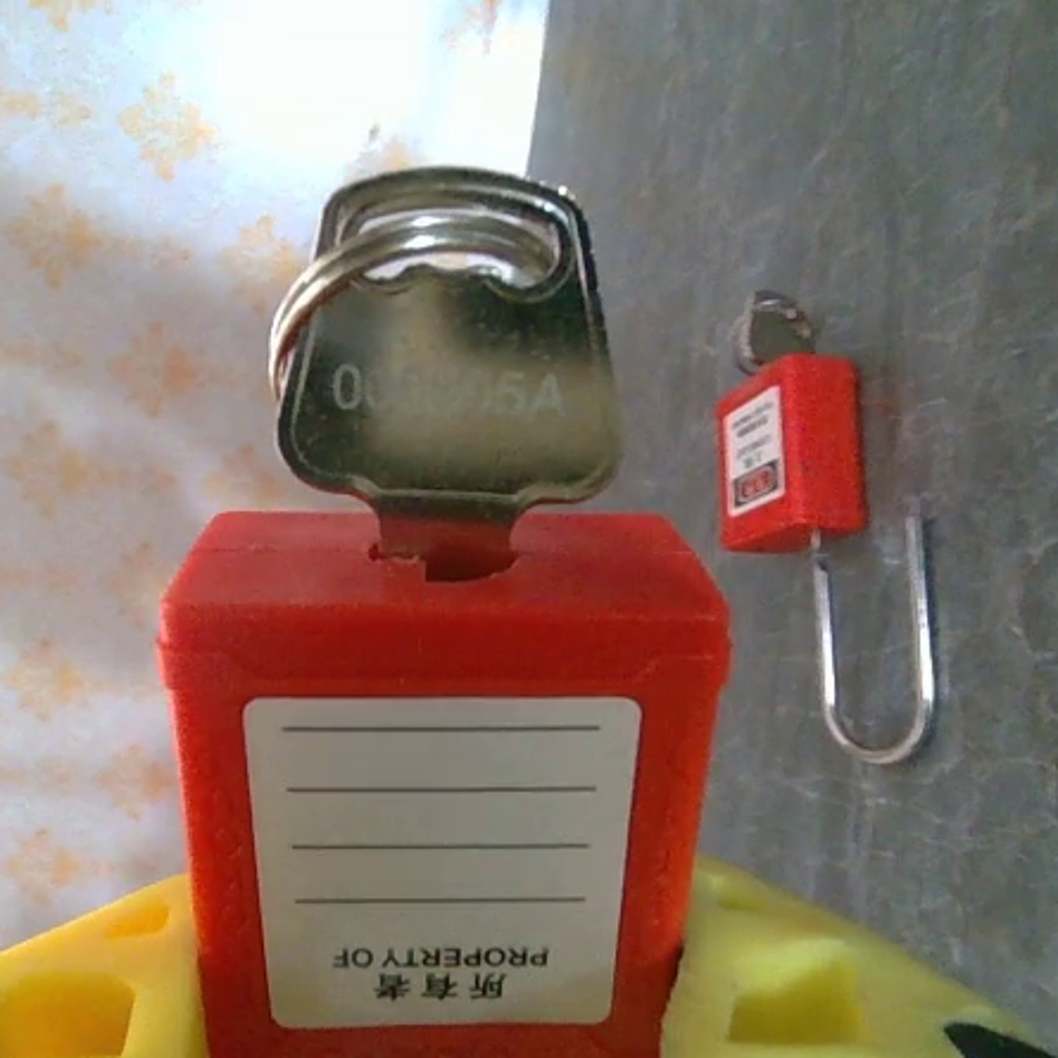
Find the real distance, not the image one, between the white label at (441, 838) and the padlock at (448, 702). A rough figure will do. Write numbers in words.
One centimetre.
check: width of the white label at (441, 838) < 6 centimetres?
Yes.
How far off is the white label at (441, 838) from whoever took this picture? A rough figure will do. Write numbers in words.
Seven centimetres.
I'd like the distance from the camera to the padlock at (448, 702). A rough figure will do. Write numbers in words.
Six centimetres.
